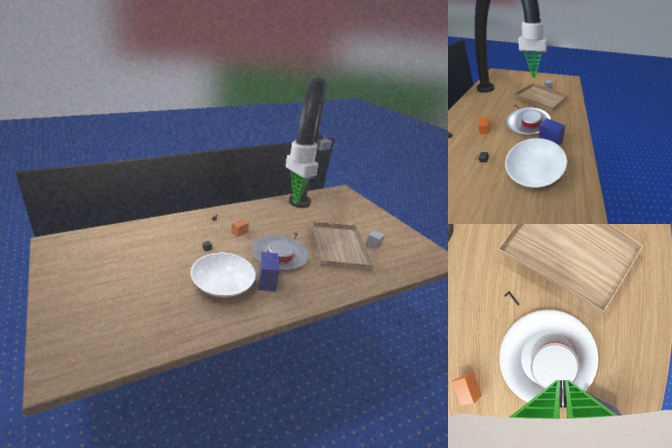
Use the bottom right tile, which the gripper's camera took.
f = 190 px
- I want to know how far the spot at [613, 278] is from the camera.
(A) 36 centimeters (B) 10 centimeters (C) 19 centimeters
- A
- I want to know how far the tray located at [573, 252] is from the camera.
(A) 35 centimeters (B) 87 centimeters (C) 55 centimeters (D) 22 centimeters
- A
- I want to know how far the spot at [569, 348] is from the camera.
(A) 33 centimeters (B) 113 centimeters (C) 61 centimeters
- A
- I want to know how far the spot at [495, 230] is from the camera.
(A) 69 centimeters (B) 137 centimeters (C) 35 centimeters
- C
